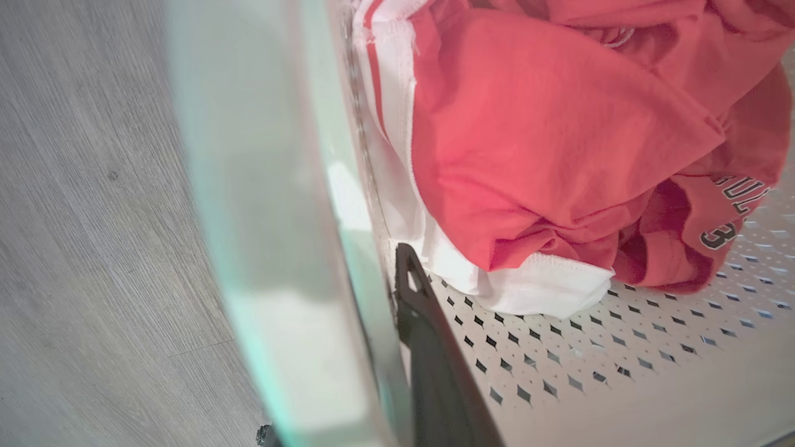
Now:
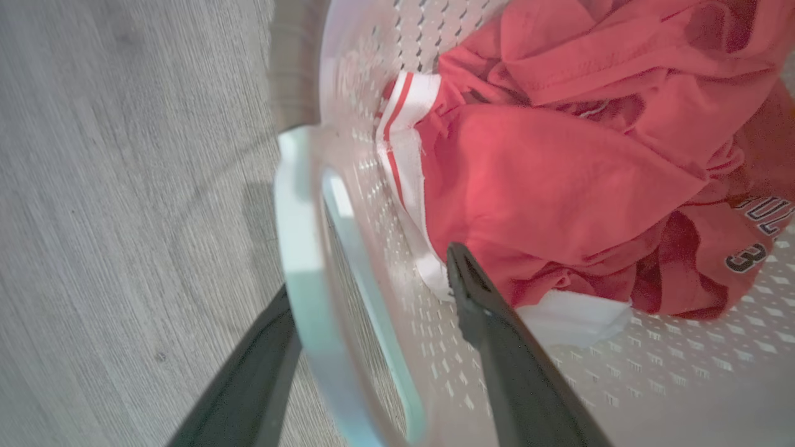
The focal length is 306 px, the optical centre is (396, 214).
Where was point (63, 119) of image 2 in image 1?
out of view
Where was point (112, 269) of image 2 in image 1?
[61, 96]
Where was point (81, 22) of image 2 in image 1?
out of view
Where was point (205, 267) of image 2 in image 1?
[146, 87]
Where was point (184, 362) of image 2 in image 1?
[135, 178]
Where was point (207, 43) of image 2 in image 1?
out of view
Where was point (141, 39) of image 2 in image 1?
out of view
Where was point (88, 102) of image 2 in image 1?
out of view
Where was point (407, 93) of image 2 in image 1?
out of view
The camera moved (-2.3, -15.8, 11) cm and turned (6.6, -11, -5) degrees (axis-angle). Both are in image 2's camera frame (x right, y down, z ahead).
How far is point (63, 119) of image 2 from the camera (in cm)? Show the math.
In image 1: out of view, so can't triangulate
Depth ≈ 22.6 cm
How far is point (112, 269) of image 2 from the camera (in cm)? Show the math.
In image 1: (61, 96)
Lens distortion: too large to triangulate
Depth ≈ 25.4 cm
